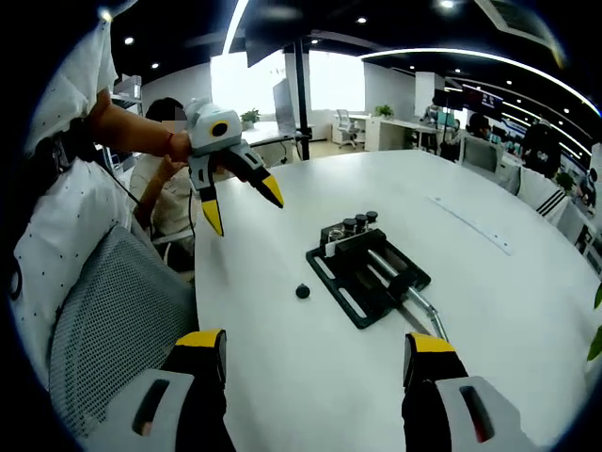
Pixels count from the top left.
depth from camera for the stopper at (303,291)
26cm
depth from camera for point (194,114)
20cm
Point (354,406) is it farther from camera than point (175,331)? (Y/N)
N
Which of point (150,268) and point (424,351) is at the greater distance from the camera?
point (150,268)
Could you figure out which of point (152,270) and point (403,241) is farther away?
point (403,241)
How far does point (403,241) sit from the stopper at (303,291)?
21cm
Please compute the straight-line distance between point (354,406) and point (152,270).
30cm
